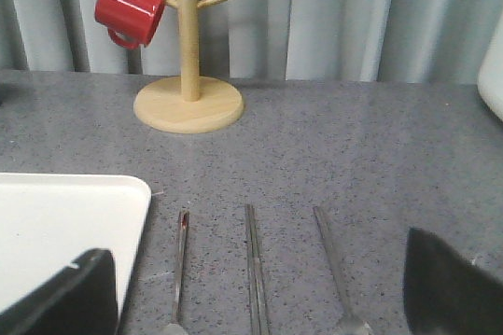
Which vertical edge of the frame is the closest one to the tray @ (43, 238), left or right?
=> left
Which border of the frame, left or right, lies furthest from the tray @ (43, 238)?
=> right
